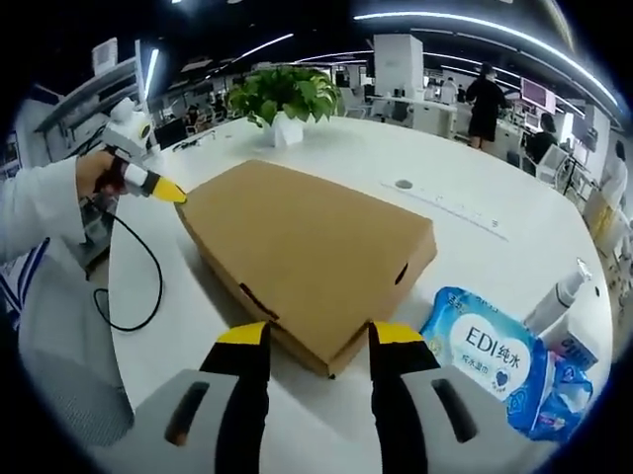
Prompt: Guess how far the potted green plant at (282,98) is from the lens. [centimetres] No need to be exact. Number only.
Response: 52

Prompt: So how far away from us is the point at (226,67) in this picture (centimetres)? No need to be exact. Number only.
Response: 440

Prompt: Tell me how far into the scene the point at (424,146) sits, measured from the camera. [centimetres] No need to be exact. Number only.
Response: 62

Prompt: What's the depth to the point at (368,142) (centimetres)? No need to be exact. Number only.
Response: 64

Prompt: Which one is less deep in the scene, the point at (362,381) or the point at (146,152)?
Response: point at (362,381)

